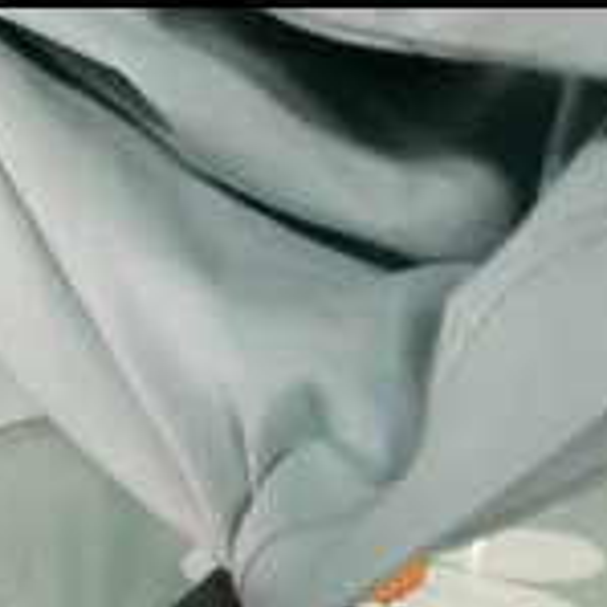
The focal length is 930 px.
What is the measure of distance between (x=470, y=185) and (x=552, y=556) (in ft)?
0.284

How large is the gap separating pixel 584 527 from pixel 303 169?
0.100m

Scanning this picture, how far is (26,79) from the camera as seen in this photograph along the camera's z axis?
0.724 ft

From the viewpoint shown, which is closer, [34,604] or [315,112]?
[315,112]

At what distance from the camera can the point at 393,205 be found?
20.1 cm

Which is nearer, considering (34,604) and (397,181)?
(397,181)

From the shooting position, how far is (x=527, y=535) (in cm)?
21.4

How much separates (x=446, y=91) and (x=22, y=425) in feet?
0.545

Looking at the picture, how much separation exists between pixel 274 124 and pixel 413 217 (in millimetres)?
36

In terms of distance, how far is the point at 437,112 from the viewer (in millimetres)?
194

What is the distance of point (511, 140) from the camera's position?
0.619 feet

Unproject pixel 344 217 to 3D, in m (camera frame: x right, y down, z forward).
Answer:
(0.009, -0.018, 0.206)

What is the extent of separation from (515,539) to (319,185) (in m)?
0.093

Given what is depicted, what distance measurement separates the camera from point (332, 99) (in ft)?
0.656

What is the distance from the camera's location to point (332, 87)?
19.9 centimetres

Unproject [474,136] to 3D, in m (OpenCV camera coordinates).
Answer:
(0.034, -0.033, 0.192)

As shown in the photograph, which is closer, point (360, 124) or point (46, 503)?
point (360, 124)

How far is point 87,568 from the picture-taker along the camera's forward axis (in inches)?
11.37

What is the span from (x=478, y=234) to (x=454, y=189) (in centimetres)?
1.0

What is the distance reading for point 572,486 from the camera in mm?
204

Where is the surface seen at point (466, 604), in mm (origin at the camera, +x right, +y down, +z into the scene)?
(40, 74, 227)
